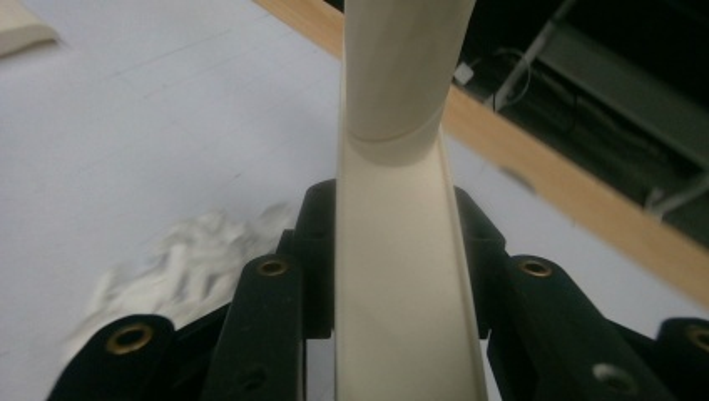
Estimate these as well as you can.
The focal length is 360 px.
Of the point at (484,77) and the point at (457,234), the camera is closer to the point at (457,234).
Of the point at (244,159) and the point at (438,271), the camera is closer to the point at (438,271).
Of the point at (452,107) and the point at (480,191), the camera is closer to the point at (480,191).
